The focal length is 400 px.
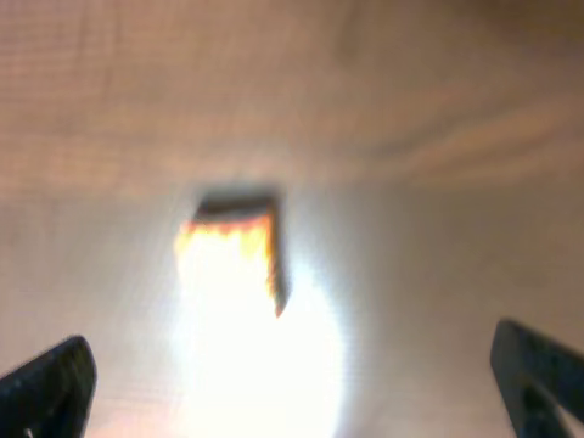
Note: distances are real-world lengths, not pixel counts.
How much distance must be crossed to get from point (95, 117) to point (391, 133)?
0.588 feet

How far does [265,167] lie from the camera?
238 mm

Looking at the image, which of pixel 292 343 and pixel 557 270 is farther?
pixel 292 343

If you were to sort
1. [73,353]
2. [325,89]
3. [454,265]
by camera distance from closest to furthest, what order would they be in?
[73,353], [325,89], [454,265]

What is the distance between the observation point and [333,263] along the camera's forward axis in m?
0.25

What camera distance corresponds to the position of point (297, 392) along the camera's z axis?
0.930 feet

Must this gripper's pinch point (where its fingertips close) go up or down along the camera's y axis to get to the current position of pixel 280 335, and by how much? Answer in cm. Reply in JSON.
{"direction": "down", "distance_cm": 4.5}

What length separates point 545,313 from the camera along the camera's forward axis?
244 mm

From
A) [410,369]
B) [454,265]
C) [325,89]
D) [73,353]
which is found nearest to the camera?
[73,353]

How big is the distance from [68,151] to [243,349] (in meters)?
0.18

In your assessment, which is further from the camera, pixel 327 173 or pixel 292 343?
pixel 292 343

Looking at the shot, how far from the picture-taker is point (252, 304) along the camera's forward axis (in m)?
0.27

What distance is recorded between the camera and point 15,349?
30.5 cm

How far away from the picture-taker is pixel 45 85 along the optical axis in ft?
0.78

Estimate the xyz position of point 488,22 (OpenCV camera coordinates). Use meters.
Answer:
(0.101, -0.101, 0.202)

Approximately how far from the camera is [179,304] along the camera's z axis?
274mm

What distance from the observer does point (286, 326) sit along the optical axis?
26.9 centimetres

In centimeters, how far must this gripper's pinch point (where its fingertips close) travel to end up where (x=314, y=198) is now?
15.3

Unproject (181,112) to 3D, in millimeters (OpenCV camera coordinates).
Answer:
(-66, -64, 234)

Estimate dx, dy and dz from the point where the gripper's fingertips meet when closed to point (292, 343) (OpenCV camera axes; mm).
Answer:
(3, 51, 177)

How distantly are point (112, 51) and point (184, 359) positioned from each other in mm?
212

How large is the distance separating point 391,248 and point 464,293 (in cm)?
5.4

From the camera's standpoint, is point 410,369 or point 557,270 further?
point 410,369

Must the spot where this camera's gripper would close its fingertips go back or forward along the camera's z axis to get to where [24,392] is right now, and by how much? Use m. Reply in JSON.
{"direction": "back", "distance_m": 0.021}

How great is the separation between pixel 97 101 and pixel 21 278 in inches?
5.83

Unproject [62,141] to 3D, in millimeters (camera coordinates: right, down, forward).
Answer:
(-147, -50, 248)
